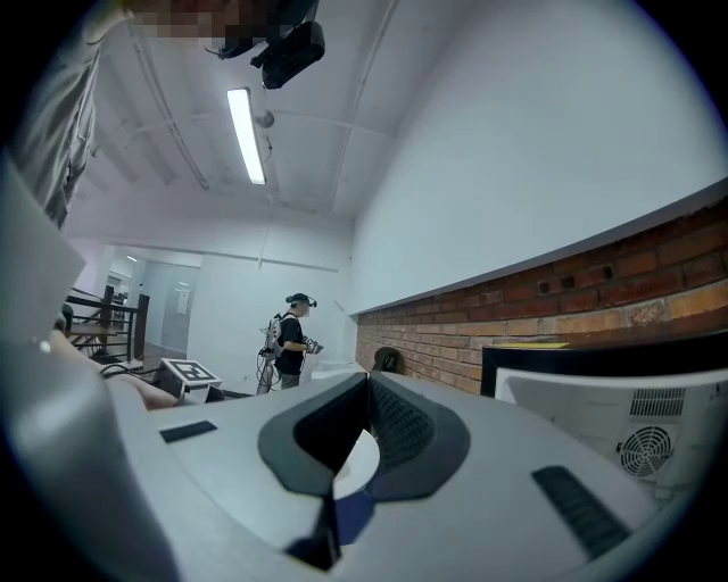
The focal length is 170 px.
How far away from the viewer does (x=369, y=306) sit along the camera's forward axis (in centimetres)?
157.8

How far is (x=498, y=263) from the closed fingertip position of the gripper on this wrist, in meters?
0.514

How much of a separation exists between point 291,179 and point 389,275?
7.110 feet

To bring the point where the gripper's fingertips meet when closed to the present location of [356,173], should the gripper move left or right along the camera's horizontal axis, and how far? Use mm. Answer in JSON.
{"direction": "left", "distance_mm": 129}

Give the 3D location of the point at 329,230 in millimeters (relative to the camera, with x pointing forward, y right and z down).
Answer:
(2783, -640, -1000)

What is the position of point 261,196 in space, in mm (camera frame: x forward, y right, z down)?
(2435, -1797, -1581)

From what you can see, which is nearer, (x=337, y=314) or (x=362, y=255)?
(x=362, y=255)

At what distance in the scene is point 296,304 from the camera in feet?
6.110

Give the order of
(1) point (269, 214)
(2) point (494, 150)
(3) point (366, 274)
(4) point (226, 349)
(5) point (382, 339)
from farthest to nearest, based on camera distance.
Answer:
(1) point (269, 214)
(4) point (226, 349)
(3) point (366, 274)
(5) point (382, 339)
(2) point (494, 150)

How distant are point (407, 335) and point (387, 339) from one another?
33.4 cm

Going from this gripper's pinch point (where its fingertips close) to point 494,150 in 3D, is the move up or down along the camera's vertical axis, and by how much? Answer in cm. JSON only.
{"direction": "up", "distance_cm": 53.2}

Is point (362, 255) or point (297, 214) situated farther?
point (297, 214)

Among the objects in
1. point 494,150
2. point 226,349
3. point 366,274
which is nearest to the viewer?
point 494,150

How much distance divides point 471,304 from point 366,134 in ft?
6.233

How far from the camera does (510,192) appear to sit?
0.379 meters

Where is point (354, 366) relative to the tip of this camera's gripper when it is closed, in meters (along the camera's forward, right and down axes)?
(1.837, -0.146, 0.871)

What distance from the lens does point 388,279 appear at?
1217mm

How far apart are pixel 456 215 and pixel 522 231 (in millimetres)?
300

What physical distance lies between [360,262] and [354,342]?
1.142 m

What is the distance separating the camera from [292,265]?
251.8 centimetres

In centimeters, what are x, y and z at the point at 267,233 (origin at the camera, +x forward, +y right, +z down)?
(247.0, -159.5, -89.5)

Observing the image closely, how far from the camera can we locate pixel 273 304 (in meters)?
2.328

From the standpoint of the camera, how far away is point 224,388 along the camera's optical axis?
185.4 centimetres

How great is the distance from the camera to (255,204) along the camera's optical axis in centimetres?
247.0

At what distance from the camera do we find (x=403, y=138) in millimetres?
1203

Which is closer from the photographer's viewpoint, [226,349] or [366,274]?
[366,274]

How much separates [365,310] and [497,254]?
1405 millimetres
